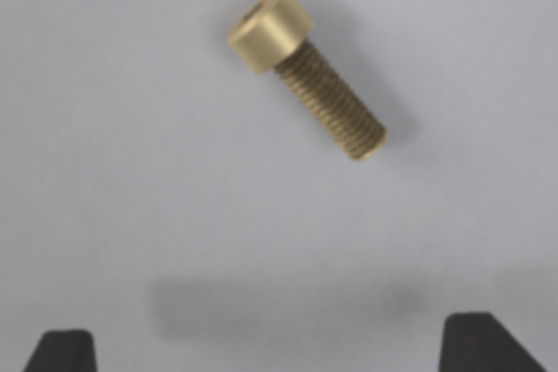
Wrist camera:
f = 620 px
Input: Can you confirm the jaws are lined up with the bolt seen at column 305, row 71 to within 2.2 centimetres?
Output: No
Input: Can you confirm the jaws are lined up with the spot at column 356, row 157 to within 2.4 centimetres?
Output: No
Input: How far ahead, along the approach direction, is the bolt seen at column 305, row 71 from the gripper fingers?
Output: About 0.8 centimetres along the axis.
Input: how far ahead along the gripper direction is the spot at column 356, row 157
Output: 0.9 centimetres from the fingertips.
